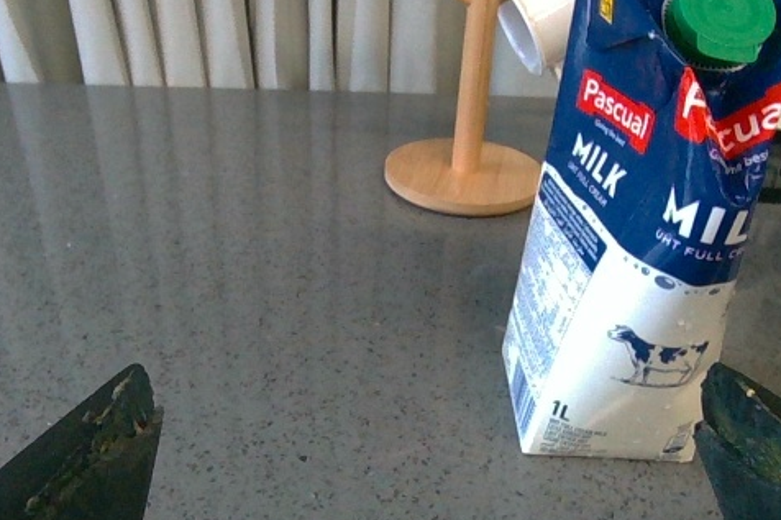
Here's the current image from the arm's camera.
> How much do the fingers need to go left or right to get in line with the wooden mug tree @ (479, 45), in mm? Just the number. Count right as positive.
77
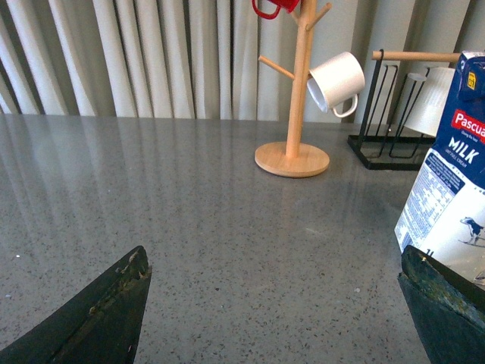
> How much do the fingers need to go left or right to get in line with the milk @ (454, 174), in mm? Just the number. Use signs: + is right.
174
